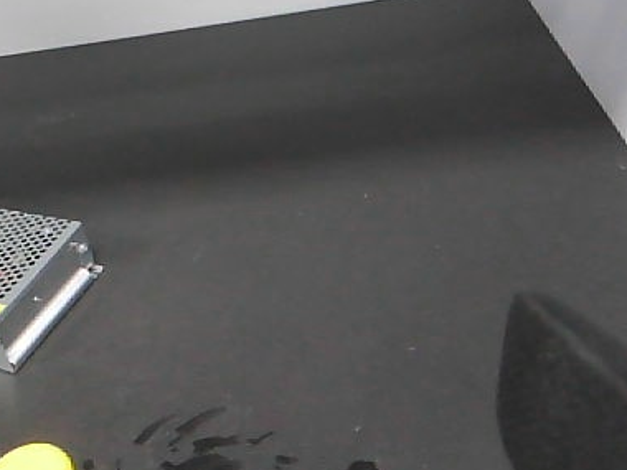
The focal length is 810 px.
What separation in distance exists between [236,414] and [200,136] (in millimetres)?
295

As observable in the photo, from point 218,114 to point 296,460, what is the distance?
0.36 metres

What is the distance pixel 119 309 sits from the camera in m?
0.53

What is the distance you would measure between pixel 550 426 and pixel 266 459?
0.33 m

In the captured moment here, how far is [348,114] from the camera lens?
2.213 feet

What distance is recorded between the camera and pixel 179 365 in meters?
0.48

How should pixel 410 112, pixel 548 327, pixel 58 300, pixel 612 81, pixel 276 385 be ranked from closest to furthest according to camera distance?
1. pixel 548 327
2. pixel 276 385
3. pixel 58 300
4. pixel 612 81
5. pixel 410 112

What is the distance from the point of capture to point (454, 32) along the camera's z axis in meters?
0.76

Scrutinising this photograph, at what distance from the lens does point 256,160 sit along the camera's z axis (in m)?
0.64

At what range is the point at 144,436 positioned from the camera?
44.7cm

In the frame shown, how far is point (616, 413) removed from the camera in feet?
0.31

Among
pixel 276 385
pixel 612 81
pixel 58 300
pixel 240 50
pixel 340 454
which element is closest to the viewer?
pixel 340 454

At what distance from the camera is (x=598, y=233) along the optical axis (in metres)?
0.53

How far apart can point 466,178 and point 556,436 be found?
48.6cm

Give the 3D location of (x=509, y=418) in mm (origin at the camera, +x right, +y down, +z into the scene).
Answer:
(28, 26, 125)

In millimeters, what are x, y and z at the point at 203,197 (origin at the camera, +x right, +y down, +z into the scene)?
(-82, -28, 610)

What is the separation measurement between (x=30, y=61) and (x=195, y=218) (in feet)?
1.23

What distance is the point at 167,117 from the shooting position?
0.71 meters

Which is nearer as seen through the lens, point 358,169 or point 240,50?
point 358,169

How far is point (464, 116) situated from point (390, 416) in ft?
0.96

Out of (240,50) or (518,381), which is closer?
(518,381)

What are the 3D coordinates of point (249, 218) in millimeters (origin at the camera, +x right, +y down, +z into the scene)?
(-45, -11, 581)

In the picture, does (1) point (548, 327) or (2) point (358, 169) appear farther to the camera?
(2) point (358, 169)
